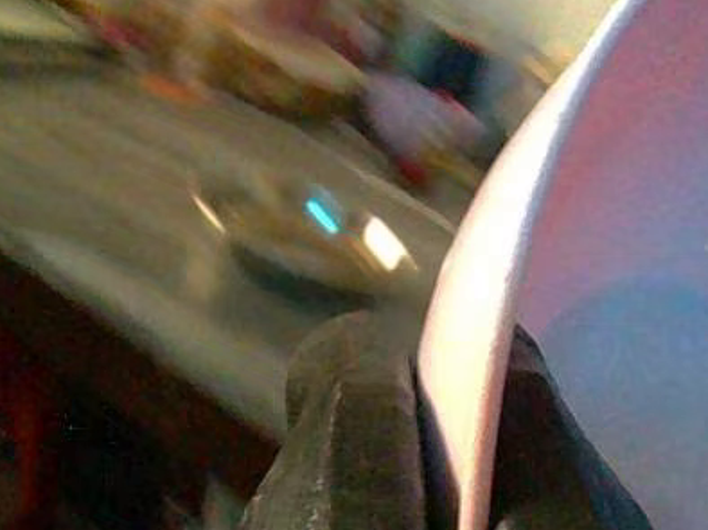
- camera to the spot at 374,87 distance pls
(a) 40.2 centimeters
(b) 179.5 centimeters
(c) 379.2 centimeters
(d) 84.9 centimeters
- (d) 84.9 centimeters
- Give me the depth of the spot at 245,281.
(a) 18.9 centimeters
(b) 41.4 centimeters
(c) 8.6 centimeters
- (b) 41.4 centimeters
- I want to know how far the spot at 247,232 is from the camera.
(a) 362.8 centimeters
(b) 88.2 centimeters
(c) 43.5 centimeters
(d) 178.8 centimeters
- (c) 43.5 centimeters
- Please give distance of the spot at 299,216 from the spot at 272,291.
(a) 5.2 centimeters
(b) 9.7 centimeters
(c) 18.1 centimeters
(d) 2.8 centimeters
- (b) 9.7 centimeters
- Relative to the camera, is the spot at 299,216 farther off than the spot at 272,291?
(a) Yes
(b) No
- (a) Yes
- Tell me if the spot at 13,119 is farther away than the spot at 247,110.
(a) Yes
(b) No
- (b) No
